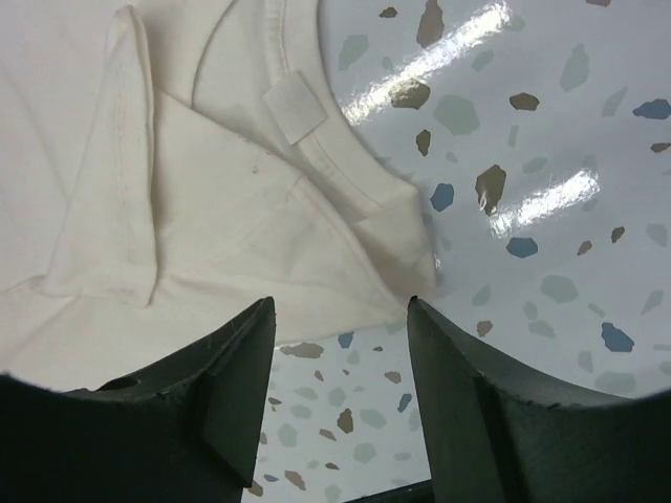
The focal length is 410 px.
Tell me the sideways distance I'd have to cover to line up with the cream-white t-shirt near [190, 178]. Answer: Roughly 10 centimeters left for the cream-white t-shirt.
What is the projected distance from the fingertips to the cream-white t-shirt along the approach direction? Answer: It's 13 centimeters.
